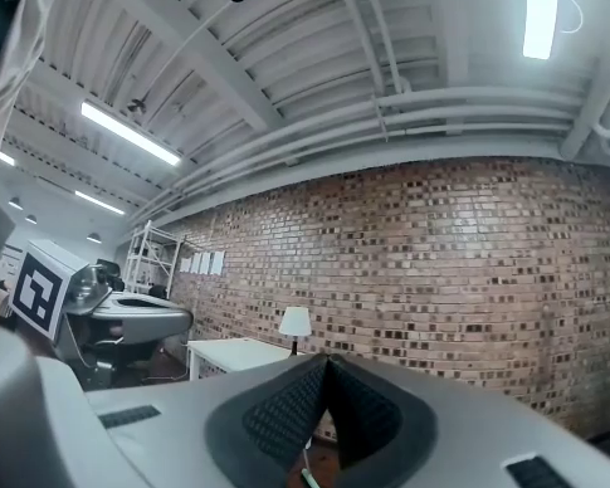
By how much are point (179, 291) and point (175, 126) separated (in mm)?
2183

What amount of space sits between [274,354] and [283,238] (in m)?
0.984

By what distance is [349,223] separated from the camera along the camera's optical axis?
57.56 inches

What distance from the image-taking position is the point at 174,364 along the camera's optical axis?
200.2 centimetres

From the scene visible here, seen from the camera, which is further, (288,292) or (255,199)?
(255,199)

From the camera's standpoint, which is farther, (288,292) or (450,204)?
(288,292)

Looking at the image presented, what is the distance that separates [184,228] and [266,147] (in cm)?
210.7

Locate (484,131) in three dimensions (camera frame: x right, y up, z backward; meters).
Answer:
(1.467, 0.989, -1.054)

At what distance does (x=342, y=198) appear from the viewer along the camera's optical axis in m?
1.567

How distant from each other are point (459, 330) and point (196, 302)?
2.650 meters

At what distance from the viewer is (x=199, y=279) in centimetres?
227.7

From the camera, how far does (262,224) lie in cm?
196.5

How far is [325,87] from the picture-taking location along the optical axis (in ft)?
4.503

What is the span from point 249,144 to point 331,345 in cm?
187.3

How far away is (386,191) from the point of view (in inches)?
54.32

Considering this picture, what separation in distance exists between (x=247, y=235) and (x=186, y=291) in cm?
128.4

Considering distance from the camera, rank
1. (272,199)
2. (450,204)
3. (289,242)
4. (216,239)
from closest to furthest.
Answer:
(450,204) → (289,242) → (272,199) → (216,239)

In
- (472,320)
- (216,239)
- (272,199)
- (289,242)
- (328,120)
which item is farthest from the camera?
(216,239)

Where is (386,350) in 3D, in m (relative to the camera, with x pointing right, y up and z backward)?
(0.511, -0.678, -1.027)

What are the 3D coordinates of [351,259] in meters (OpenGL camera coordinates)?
(0.341, -0.115, -1.355)

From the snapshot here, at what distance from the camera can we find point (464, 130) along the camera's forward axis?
3.788 feet

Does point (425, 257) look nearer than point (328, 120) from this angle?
Yes

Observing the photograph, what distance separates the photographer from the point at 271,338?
1479mm
